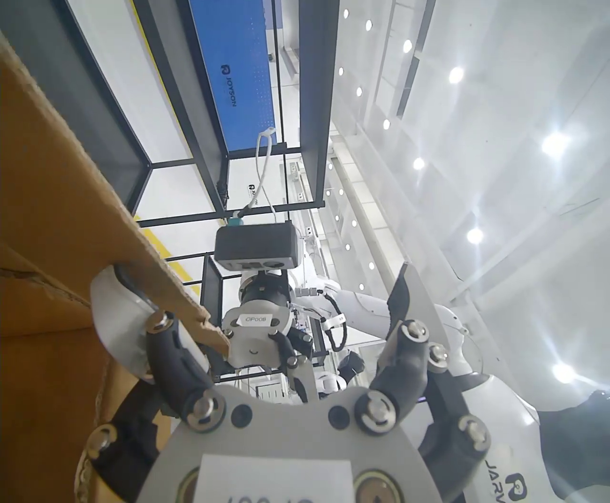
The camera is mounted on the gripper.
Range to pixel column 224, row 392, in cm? 6.1 centimetres
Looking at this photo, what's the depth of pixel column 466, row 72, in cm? 335.1 centimetres
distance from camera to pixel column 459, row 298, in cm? 469.0 centimetres
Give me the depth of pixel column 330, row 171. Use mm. 6418 millimetres
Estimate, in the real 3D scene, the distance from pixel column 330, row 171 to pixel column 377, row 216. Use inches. 72.7 inches
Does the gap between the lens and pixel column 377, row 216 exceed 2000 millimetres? Yes
